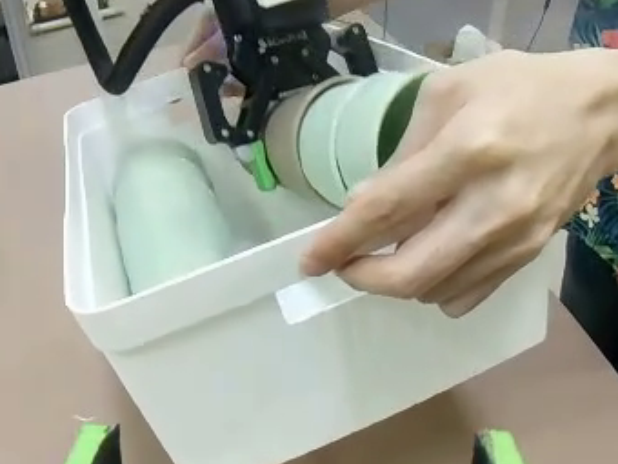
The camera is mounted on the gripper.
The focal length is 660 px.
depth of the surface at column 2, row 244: 69.7 cm
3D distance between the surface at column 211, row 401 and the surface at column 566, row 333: 41.0 cm
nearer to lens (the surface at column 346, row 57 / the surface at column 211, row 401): The surface at column 211, row 401
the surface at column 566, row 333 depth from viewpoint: 61.7 cm
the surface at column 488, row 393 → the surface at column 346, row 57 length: 31.9 cm
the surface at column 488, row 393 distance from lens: 56.5 cm
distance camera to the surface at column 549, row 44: 310.9 cm
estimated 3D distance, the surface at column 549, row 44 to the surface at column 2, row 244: 305.5 cm
